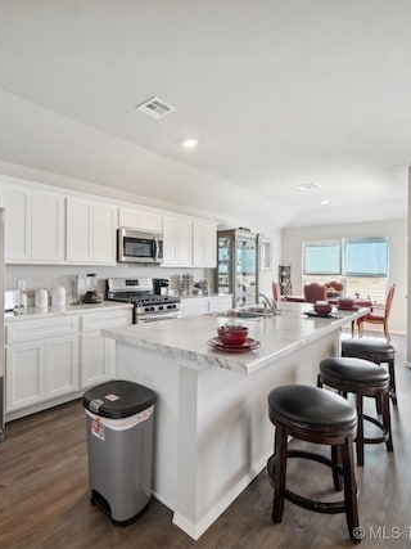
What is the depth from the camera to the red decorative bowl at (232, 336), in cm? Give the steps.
Opposite edges: (216, 337), (248, 337)
True size across the line of sight ≈ 15.5 cm
Size in the image = 248 - 216 = 32 px
Focal length ≈ 300 px
Depth = focal length · true size / size in the image = 300 · 15.5 / 32 = 145.3 cm
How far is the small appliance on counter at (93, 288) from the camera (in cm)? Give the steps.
Opposite edges: (91, 273), (91, 303)
True size across the line of sight ≈ 39.7 cm
Size in the image = 303 - 273 = 30 px
Depth = focal length · true size / size in the image = 300 · 39.7 / 30 = 397.0 cm
